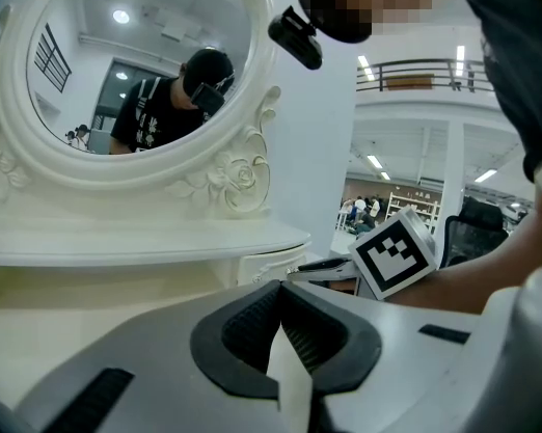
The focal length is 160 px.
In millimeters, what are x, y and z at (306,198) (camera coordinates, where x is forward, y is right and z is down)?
(542, 127, -62)

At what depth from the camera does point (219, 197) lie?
0.29m

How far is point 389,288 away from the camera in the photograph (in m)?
0.12

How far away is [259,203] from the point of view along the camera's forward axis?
356mm

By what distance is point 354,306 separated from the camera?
0.07 meters

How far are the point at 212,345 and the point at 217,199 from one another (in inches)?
10.72

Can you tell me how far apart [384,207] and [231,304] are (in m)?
6.75

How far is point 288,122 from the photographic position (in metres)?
0.39

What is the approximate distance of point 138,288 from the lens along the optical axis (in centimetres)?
18.4

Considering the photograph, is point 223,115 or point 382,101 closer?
point 223,115

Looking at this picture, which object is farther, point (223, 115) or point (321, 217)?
point (321, 217)

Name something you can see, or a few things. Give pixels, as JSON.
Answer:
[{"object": "oval mirror", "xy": [127, 56]}]

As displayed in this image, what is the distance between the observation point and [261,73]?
10.19 inches

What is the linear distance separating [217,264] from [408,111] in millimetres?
3092

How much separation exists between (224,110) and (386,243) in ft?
1.02

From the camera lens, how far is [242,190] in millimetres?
313

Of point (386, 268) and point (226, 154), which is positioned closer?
point (386, 268)

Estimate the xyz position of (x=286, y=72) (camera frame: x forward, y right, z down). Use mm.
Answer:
(325, 39, -390)
